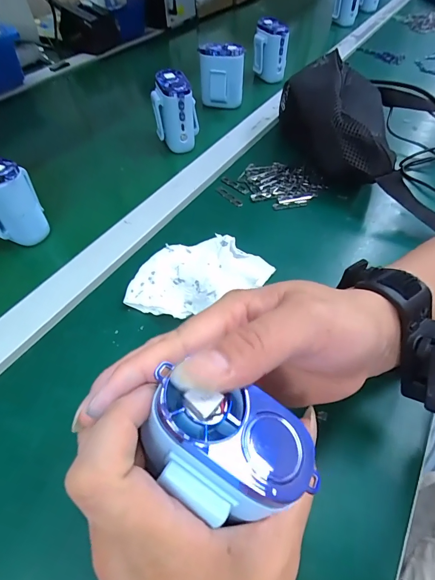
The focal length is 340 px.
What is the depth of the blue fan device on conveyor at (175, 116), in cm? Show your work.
Endpoints: (168, 68), (183, 153)
Actual size ≈ 11.6 cm
Size in the image = √((183 - 168)² + (153 - 68)²) = 86 px
Distance from the camera = focal length · actual size / size in the image = 340 · 11.6 / 86 = 45.9 cm
